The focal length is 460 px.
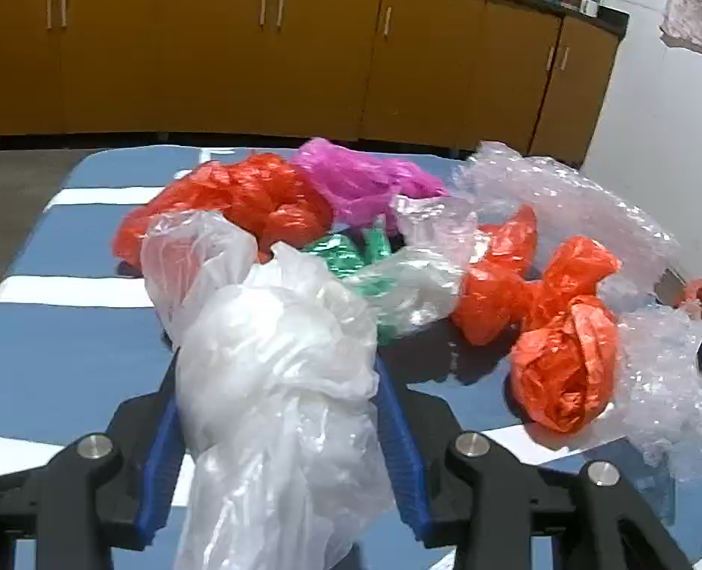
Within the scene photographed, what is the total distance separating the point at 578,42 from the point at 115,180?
192.9cm

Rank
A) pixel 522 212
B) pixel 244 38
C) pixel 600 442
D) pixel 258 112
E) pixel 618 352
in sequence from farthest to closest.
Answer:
pixel 258 112 → pixel 244 38 → pixel 522 212 → pixel 600 442 → pixel 618 352

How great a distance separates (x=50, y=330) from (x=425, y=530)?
25.2cm

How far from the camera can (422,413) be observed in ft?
0.31

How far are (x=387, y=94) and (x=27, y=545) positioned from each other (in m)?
1.70

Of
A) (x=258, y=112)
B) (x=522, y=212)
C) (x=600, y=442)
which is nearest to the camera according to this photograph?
(x=600, y=442)

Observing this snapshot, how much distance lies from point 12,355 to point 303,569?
224 mm

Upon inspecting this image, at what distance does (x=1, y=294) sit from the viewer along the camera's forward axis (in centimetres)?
24.2

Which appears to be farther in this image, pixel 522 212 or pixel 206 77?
pixel 206 77

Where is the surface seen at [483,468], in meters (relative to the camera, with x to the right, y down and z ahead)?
(0.024, 0.033, 0.075)

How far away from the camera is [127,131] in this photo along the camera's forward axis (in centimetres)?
146.5

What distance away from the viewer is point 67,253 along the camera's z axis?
289 mm

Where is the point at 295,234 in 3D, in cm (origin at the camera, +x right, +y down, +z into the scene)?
(-3.7, -3.4, 30.5)

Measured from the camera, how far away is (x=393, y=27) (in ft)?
4.71

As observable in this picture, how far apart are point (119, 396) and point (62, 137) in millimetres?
1683

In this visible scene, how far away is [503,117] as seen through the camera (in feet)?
5.75

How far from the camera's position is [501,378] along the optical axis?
274 mm

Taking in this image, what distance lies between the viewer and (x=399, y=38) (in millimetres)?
1466

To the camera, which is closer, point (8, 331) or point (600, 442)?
point (8, 331)

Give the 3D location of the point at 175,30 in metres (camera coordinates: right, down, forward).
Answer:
(-0.566, -0.850, 1.274)

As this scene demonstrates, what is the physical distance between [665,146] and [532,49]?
2.223ft

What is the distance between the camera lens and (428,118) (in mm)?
1698

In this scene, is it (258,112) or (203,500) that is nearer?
(203,500)
